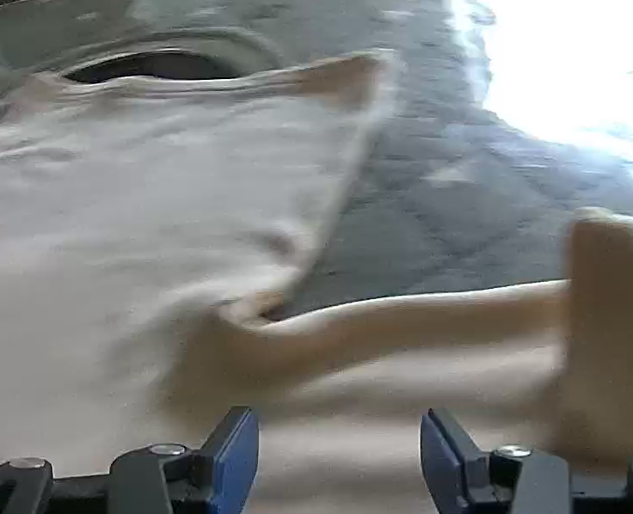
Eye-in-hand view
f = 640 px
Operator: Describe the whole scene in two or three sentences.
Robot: A pale beige or cream piece of cloth is spread across a grey surface, with its edges curling and folding in places. Two dark gripper fingers with blue tips reach in from the bottom of the view. A round, dark-centred object sits behind the cloth at the upper left, and a bright glare washes out the upper right corner.
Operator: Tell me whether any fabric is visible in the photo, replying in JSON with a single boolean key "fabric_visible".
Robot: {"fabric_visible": true}
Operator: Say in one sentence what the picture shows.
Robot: The picture shows a gripper's two blue-tipped fingers in front of a rumpled, cream-coloured cloth lying on a grey surface.
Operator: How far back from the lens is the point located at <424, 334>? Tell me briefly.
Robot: 202 mm, roughly.
